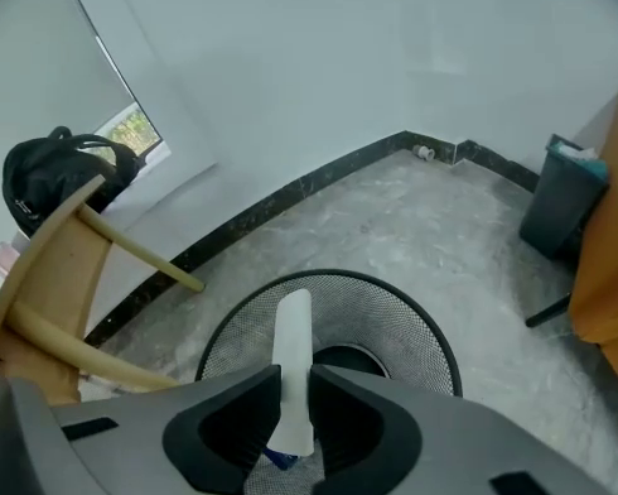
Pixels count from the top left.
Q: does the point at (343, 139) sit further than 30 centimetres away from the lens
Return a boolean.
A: true
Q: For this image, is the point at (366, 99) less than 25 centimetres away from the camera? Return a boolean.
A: false
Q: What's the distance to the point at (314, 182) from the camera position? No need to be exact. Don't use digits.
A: seventy-four centimetres
